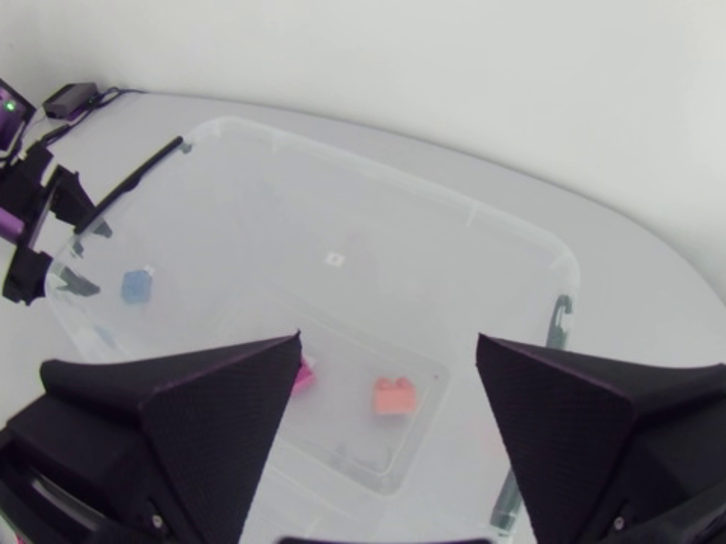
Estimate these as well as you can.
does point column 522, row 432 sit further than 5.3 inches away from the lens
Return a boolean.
False
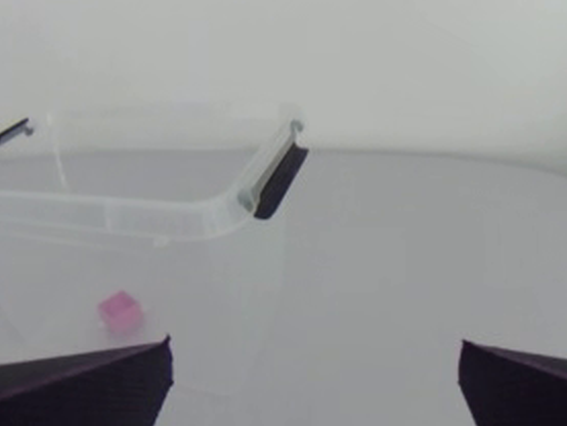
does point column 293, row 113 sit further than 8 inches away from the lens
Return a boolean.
True
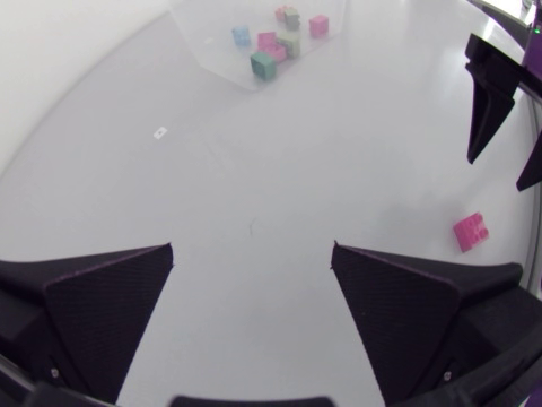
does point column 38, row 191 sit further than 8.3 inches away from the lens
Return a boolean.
True
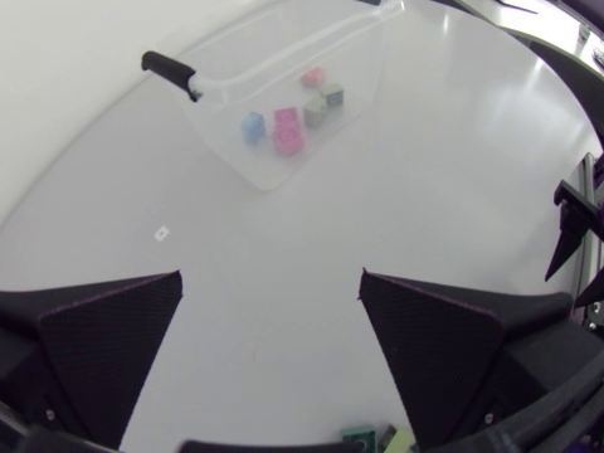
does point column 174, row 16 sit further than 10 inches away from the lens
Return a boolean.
True
